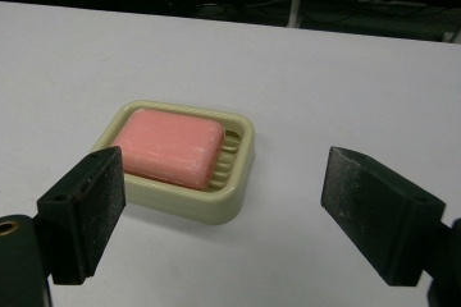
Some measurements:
<question>How long is the pink soap physically, in cm? Number only.</question>
<answer>7.7</answer>
<question>Distance from the pink soap at pixel <169, 142> to the soap dish at pixel <211, 206>, in cm? Number only.</question>
<answer>5.5</answer>
